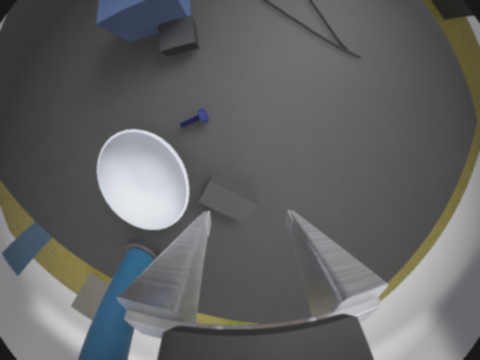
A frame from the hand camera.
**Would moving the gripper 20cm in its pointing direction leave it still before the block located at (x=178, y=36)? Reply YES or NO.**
NO

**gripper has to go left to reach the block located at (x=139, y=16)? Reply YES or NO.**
YES

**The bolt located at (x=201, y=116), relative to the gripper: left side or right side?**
left

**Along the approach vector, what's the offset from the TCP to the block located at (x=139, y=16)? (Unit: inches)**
2.6

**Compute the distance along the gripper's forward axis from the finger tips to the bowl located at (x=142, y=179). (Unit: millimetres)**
117

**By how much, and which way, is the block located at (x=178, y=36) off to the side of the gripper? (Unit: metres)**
left: 0.081

